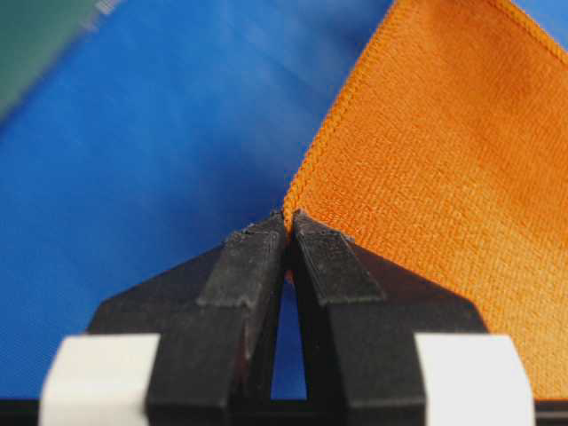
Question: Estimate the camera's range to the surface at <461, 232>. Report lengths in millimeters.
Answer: ~202 millimeters

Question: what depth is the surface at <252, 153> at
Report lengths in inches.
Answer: ~9.0 inches

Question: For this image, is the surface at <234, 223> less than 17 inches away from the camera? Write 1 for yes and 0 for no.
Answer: 1

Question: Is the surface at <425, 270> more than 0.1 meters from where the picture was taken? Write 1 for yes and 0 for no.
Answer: 1

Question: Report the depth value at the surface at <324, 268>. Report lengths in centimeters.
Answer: ~11.3 centimeters

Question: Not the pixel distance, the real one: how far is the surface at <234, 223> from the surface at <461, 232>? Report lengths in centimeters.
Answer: ~8.3 centimeters

